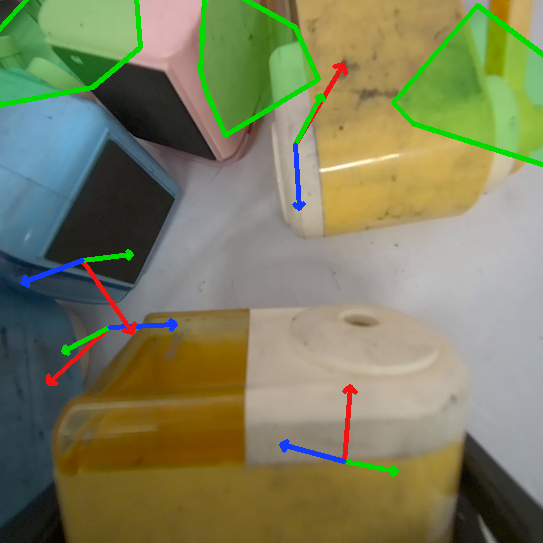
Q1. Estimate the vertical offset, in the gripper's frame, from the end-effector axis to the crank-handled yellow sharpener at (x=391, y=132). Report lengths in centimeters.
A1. 8.0 cm up

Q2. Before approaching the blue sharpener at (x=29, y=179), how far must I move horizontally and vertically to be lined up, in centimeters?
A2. 6.8 cm left / 6.9 cm up

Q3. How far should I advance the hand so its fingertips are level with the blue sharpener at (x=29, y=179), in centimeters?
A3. roughly 2.1 cm

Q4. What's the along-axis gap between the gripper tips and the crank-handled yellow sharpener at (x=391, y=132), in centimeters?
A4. roughly 2.5 cm

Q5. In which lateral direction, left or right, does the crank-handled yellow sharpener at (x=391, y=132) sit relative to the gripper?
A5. right

